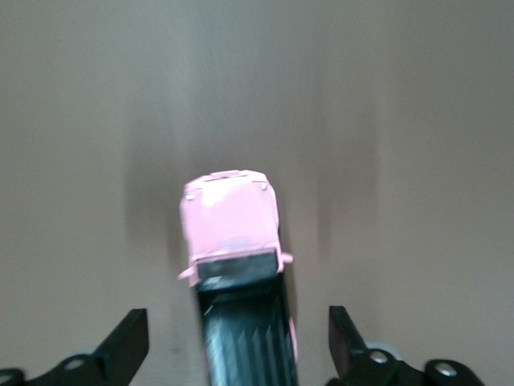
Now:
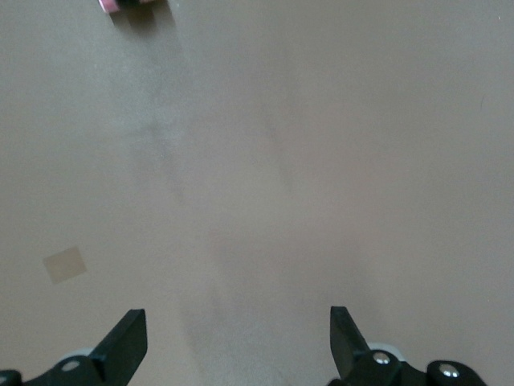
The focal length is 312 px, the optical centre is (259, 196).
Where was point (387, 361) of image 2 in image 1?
on the gripper
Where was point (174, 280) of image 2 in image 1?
[117, 46]
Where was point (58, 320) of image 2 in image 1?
out of view
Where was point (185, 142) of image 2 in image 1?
out of view
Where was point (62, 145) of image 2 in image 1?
out of view
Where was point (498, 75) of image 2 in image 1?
out of view
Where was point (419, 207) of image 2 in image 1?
[489, 54]
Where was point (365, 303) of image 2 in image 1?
[377, 164]
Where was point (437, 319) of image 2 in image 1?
[471, 219]
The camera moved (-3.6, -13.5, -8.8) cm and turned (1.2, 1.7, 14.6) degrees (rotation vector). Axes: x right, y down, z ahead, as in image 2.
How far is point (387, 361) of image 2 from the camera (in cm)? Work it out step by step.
Same point in image 1: it moves with the camera, so can't triangulate
Depth: about 10.1 cm
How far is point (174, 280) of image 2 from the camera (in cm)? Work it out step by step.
Same point in image 1: (117, 46)
Lens distortion: small
Without the rotation = (117, 46) rotated by (-1.2, -1.7, -14.6) degrees = (74, 94)
Parallax in y = 94 - 280 = -186 px
Pixels from centre = 94 - 196 = -102 px
Depth = (focal length * move down - pixels from centre * move ahead) / parallax = (312 * (-13.5) - (-102) * (-8.8)) / (-186) = (-4212 - 897.6) / (-186) = -5109.6 / (-186) = 27.5 cm
